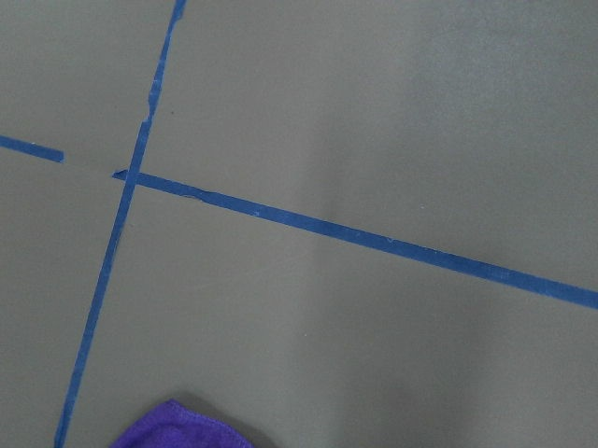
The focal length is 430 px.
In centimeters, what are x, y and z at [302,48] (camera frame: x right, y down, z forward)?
(0.2, -12.9, 31.8)

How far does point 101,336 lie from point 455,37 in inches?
13.62

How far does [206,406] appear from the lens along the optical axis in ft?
1.049

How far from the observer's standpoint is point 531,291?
26.7 centimetres

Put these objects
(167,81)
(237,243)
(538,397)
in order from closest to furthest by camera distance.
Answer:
(538,397) < (237,243) < (167,81)

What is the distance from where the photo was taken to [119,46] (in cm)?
36.1

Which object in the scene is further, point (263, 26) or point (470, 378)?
point (263, 26)

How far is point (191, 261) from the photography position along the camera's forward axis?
0.330 m

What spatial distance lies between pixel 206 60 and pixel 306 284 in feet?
0.626

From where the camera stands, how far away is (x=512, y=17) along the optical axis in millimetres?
281

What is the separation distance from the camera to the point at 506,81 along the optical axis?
0.915 ft

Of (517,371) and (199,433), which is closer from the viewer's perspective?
(517,371)

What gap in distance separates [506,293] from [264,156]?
0.188 meters

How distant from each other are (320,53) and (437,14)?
0.083 metres

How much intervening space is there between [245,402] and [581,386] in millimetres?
217

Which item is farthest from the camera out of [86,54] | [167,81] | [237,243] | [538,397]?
[86,54]

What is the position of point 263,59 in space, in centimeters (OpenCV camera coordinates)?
(-2.8, -12.3, 32.6)

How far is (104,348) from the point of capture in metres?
0.346

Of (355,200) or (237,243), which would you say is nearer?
(355,200)

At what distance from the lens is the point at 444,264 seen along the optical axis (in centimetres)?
28.2

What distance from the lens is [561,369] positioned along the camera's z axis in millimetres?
260

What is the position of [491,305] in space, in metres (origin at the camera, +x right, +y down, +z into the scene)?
(0.121, 0.053, 0.273)

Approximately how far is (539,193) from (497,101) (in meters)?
0.065
